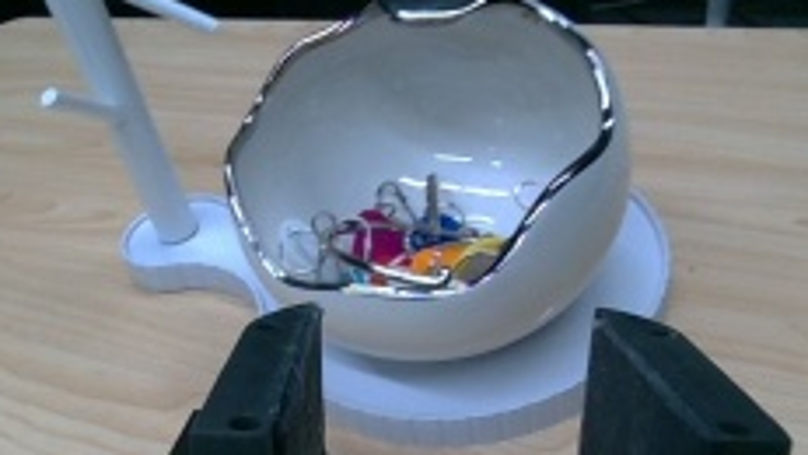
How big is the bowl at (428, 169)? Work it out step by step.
Physical size ≈ 12.5 cm
Opposite edges: (252, 266), (612, 86)
Apparent size = sqrt((612 - 252)^2 + (266 - 86)^2) = 402 px
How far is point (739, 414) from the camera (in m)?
0.076
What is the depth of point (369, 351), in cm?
25.2
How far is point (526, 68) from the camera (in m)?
0.269
